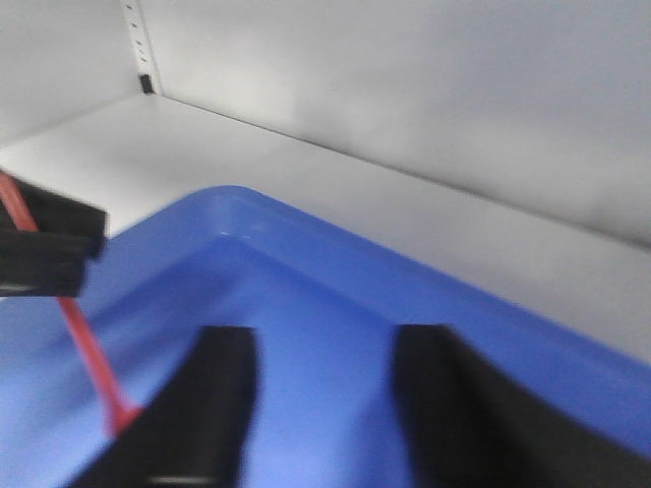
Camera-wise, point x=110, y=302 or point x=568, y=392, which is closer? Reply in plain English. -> Weighing point x=110, y=302 against point x=568, y=392 for camera distance, the nearer is point x=568, y=392.
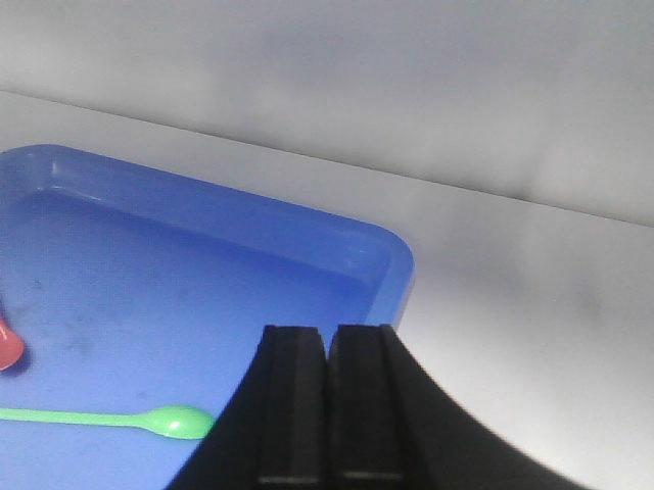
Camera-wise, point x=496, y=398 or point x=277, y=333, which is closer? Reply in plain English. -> Weighing point x=496, y=398 against point x=277, y=333 for camera distance, the nearer is point x=277, y=333.
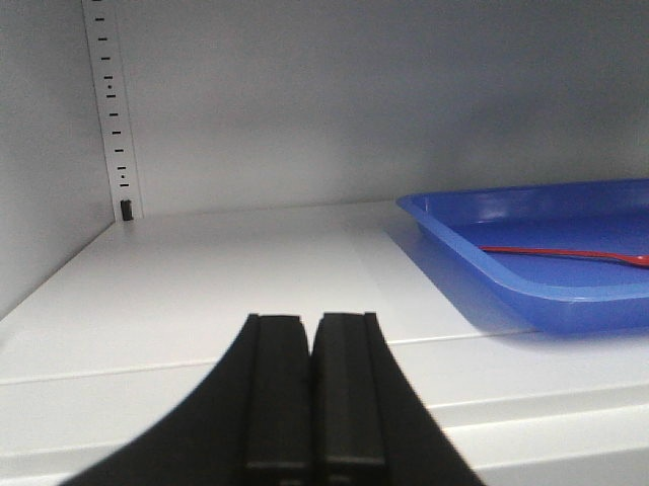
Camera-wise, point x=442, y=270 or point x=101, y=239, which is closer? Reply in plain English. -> Weighing point x=442, y=270 against point x=101, y=239 for camera distance, the nearer is point x=442, y=270.
